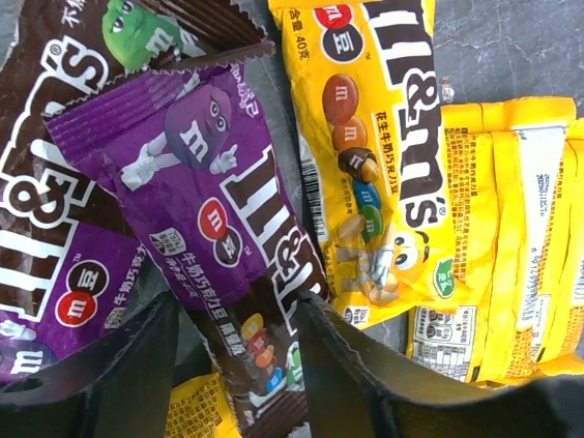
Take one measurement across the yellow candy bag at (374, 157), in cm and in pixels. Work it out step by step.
True size ≈ 5.0 cm
Opposite edges: (302, 165), (443, 150)
Size in the image = √((443 - 302)² + (165 - 150)²) = 142 px
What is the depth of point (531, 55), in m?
0.194
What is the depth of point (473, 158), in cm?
16.8
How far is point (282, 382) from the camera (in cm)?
15.8
